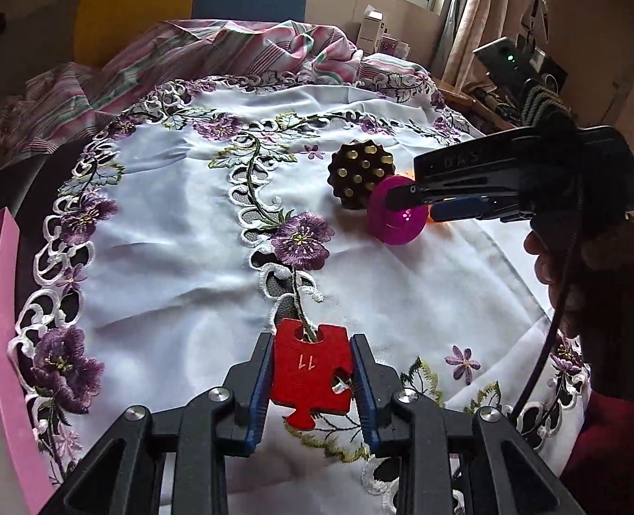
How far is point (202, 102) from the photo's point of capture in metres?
0.359

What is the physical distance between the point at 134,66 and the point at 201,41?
163 mm

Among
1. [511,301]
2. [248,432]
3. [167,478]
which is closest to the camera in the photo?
[248,432]

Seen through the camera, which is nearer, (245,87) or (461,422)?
(461,422)

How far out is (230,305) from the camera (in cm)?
16.2

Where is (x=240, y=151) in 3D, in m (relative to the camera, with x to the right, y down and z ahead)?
(-0.082, -0.115, 0.283)

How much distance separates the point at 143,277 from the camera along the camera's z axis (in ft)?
0.521

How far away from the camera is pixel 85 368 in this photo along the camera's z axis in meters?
0.108

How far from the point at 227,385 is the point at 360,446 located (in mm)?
84

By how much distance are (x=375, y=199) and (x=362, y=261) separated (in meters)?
0.059

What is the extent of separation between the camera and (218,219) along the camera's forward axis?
0.689 feet

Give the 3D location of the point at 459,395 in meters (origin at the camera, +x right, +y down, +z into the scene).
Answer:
(0.090, 0.085, 0.145)

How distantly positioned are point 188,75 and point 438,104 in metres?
0.540

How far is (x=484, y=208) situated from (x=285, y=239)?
16.0 centimetres

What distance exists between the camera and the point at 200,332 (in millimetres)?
146

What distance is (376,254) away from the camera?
218mm

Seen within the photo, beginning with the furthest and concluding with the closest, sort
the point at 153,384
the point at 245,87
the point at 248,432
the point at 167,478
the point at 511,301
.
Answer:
the point at 245,87
the point at 511,301
the point at 153,384
the point at 167,478
the point at 248,432

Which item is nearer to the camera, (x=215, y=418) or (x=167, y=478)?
(x=215, y=418)

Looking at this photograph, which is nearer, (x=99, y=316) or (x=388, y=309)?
(x=99, y=316)

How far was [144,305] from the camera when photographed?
14.6 cm

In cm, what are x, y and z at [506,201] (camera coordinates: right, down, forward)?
(14.4, -4.4, 17.7)

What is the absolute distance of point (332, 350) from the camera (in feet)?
0.357

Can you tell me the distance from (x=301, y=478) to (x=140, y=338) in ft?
0.371
